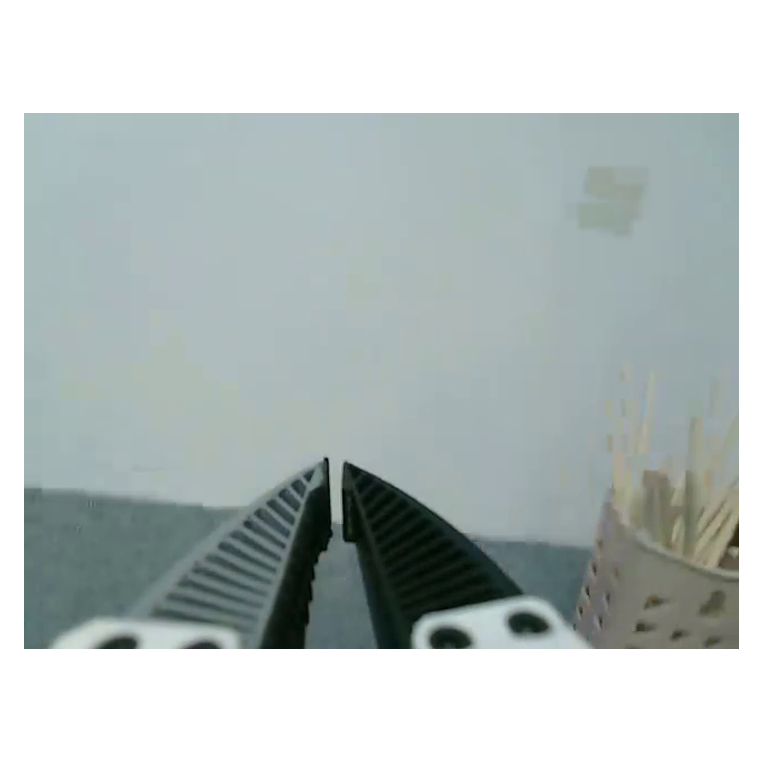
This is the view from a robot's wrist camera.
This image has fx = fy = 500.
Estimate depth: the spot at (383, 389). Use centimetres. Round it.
approx. 49 cm
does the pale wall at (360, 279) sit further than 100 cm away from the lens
nope
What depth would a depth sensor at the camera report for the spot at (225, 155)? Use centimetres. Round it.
approx. 42 cm
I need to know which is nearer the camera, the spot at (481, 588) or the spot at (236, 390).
the spot at (481, 588)
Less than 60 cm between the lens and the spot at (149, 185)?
yep
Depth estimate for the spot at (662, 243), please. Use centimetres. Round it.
approx. 45 cm
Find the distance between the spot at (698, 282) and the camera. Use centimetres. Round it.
approx. 46 cm
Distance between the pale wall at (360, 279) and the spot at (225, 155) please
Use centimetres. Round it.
approx. 15 cm
